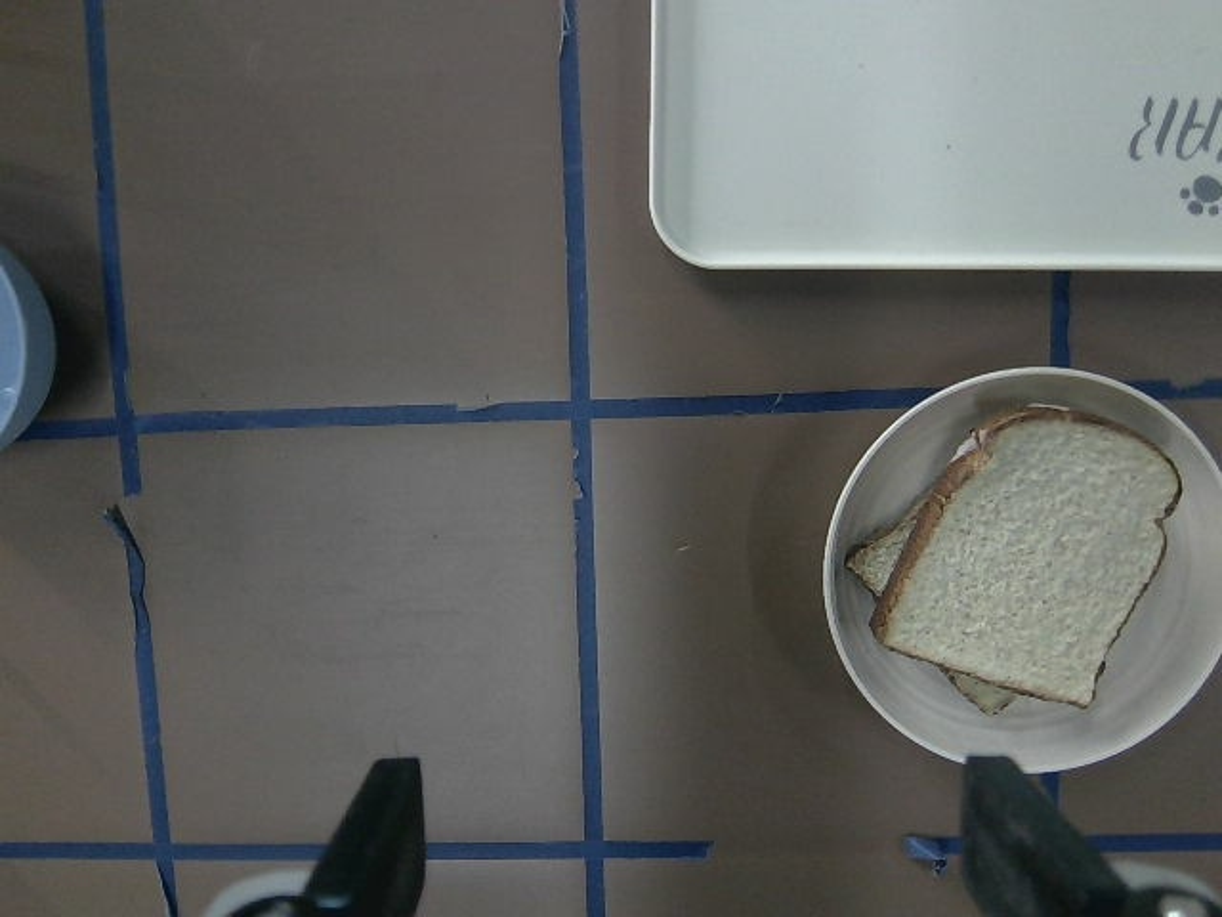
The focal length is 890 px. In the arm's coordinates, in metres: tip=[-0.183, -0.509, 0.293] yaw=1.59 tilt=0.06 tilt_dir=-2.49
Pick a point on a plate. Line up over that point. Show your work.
Plate: pixel (1165, 654)
Where the gripper would land: (666, 535)
Offset right in the image ≈ 0.250 m
Offset up in the image ≈ -0.064 m
Image right, in the arm's axes = (cos(yaw), sin(yaw)) = (cos(1.59), sin(1.59)) = (-0.019, 1.000)
Image up, in the arm's axes = (-sin(yaw), cos(yaw)) = (-1.000, -0.019)
Move = offset right × image right + offset up × image up = 0.250 × (-0.019, 1.000) + (-0.064) × (-1.000, -0.019) = (0.059, 0.251) m
Goal = tip + move = (-0.183, -0.509) + (0.059, 0.251) = (-0.124, -0.258) m
Length of the move = √(0.059² + 0.251²) = 0.258 m
Lined up before moving (within 0.02 m)? 0.258 ≥ 0.02, so no
